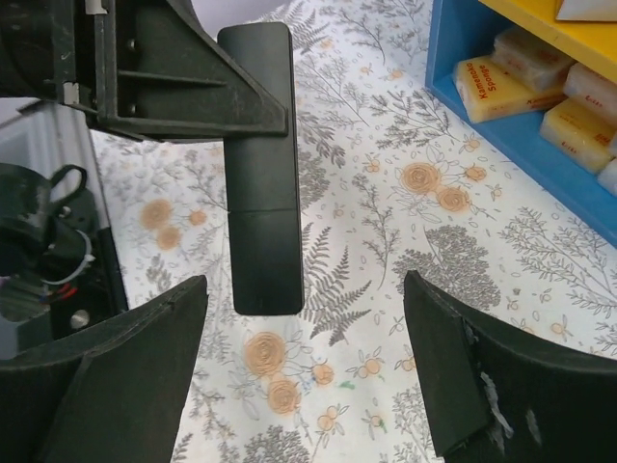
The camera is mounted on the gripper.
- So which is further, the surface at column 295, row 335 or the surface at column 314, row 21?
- the surface at column 314, row 21
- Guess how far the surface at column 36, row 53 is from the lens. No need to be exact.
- about 18 cm
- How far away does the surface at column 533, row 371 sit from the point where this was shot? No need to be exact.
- about 6 cm
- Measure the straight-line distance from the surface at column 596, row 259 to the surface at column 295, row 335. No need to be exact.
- about 28 cm
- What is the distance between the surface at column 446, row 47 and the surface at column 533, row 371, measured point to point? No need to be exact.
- about 42 cm
